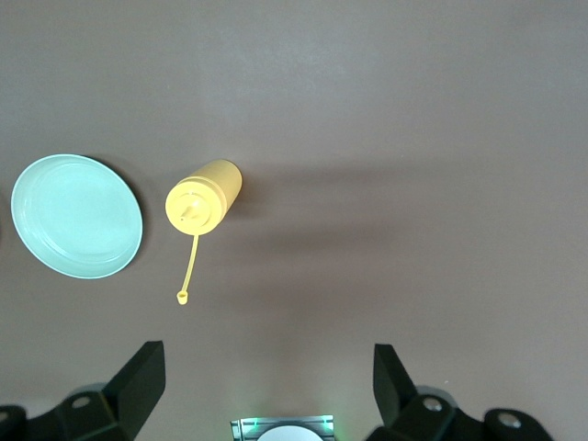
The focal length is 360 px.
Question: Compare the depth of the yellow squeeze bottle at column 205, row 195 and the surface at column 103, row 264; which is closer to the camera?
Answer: Pretty sure it's the yellow squeeze bottle at column 205, row 195.

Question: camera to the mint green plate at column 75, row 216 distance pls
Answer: About 559 mm.

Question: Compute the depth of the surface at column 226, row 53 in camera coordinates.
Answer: About 489 mm.

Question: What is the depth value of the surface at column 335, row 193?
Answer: Maybe 546 mm.

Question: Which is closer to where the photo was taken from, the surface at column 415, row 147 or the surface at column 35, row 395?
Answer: It's the surface at column 415, row 147.

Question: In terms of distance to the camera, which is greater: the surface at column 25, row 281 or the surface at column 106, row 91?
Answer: The surface at column 25, row 281 is further.

